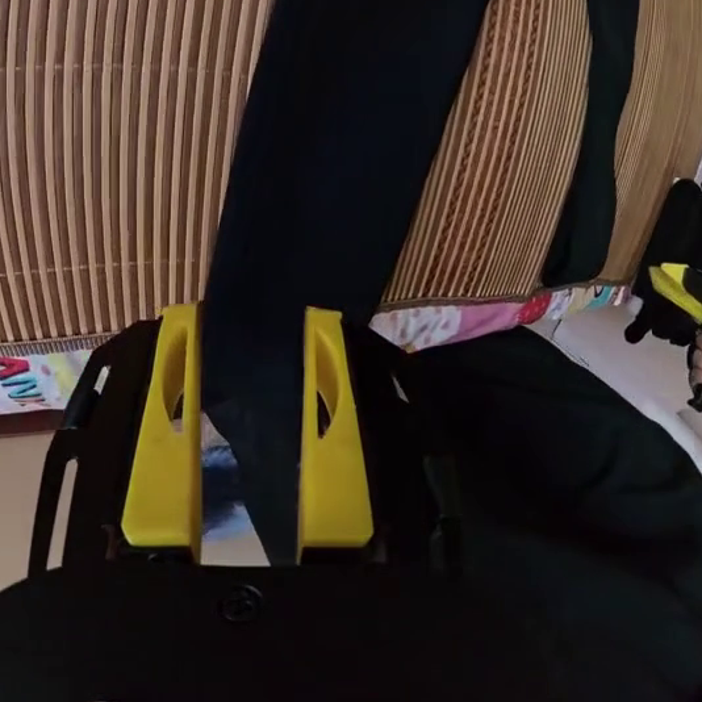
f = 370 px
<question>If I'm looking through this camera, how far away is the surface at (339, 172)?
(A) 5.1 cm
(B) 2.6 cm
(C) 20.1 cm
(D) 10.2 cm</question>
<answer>(C) 20.1 cm</answer>
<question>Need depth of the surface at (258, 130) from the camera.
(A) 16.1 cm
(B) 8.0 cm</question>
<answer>(A) 16.1 cm</answer>
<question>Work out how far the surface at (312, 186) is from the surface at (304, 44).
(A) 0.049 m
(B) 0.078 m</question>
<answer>(B) 0.078 m</answer>
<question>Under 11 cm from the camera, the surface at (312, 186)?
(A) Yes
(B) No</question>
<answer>(B) No</answer>
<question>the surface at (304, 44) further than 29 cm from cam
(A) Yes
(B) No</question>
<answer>(B) No</answer>
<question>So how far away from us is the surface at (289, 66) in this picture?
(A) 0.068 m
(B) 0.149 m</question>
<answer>(B) 0.149 m</answer>
